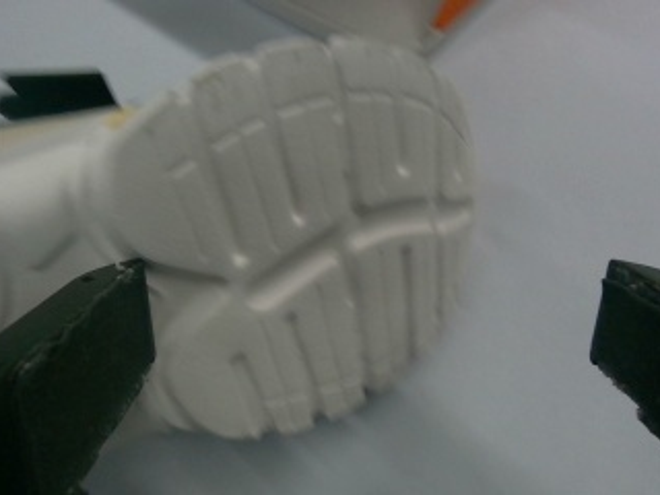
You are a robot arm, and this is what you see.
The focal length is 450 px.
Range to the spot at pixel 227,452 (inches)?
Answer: about 5.7 inches
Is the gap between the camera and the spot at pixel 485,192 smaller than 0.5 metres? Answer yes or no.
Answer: yes
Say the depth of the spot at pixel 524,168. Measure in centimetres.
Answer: about 19.4 centimetres
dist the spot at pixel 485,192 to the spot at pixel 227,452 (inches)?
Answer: about 5.5 inches
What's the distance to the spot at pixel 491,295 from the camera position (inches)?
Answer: about 6.6 inches
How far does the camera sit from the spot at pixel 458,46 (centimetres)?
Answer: about 23.1 centimetres
